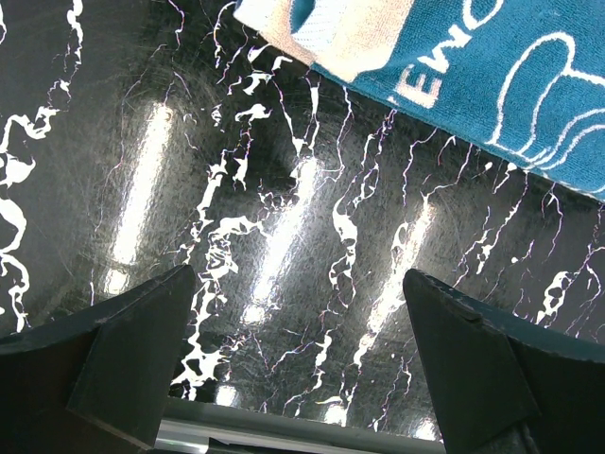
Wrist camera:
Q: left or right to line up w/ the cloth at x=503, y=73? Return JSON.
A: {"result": "right"}
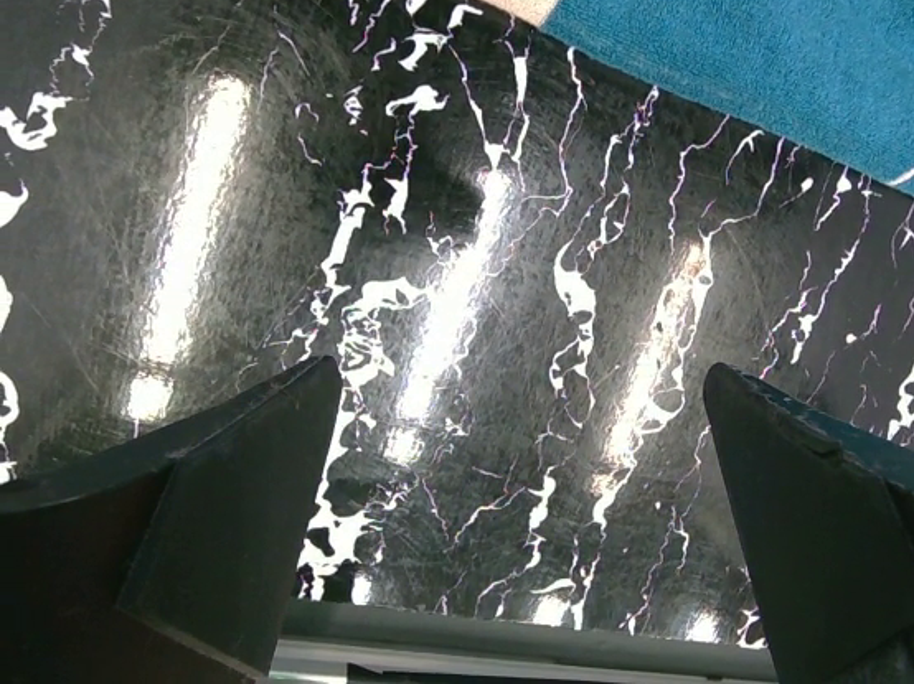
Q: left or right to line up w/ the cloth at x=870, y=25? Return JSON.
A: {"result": "right"}
